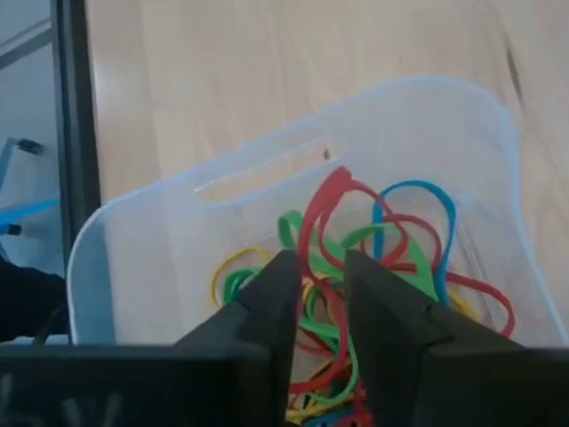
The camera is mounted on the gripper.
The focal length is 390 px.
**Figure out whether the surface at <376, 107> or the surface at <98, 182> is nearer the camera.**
the surface at <376, 107>

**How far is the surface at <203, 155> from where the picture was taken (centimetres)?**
21.2 centimeters

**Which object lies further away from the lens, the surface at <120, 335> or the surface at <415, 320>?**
the surface at <120, 335>

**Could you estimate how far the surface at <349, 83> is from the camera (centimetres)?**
19.0 centimeters

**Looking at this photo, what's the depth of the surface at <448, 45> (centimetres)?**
17.6 centimeters

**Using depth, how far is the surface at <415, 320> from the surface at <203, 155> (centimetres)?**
16.7 centimeters

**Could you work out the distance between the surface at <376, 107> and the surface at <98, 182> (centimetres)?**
17.0 centimeters

